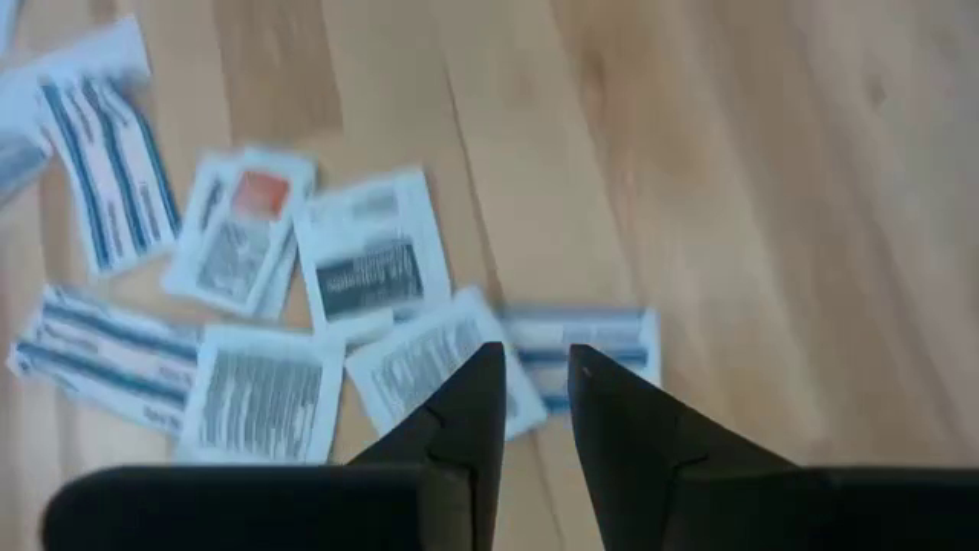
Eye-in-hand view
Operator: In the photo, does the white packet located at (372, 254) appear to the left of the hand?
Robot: Yep
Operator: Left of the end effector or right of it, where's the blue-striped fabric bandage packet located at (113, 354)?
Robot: Left
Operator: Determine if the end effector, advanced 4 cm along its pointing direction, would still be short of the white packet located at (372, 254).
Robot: Yep
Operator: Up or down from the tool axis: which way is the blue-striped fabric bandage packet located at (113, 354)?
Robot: Down
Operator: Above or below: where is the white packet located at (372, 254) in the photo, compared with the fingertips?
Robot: Above
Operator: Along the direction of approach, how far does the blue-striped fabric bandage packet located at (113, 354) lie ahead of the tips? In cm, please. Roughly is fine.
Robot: 6 cm
